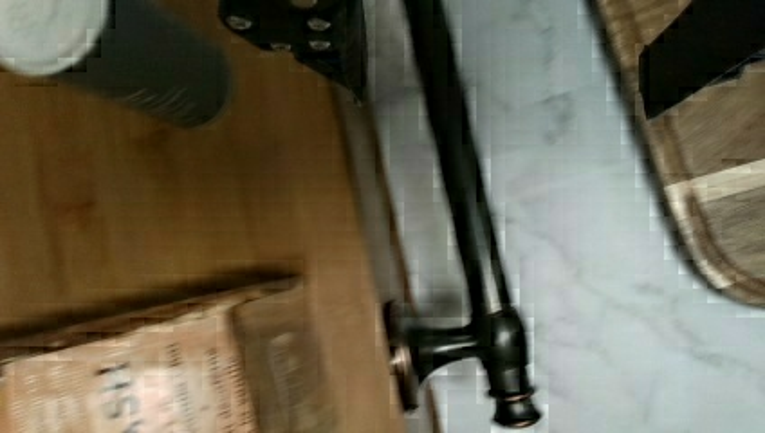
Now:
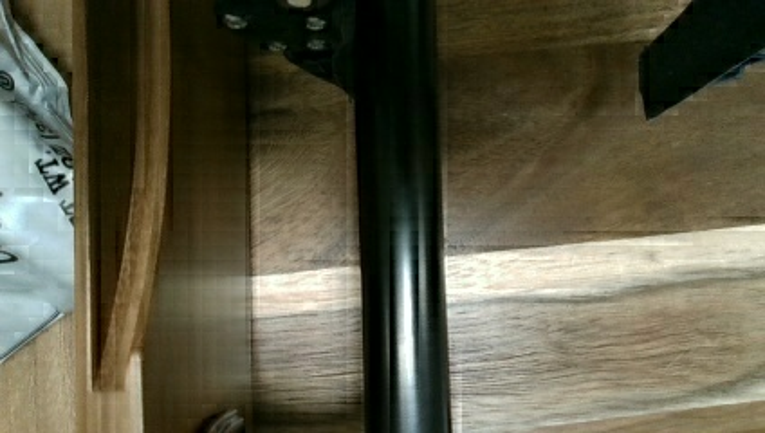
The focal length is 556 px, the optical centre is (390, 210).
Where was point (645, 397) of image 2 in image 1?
out of view
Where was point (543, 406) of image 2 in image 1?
out of view
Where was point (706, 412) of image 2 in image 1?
out of view
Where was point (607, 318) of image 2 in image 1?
out of view
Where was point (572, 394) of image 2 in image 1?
out of view
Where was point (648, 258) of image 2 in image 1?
out of view
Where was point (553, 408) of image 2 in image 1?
out of view
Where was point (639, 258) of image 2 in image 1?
out of view
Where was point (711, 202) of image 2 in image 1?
out of view
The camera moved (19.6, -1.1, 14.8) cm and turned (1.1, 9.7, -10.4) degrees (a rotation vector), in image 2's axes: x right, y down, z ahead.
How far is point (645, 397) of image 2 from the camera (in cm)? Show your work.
Same point in image 1: out of view, so can't triangulate
Depth by eye: about 20.1 cm
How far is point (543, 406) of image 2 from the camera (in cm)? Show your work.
Same point in image 1: out of view, so can't triangulate
Depth by eye: about 19.9 cm
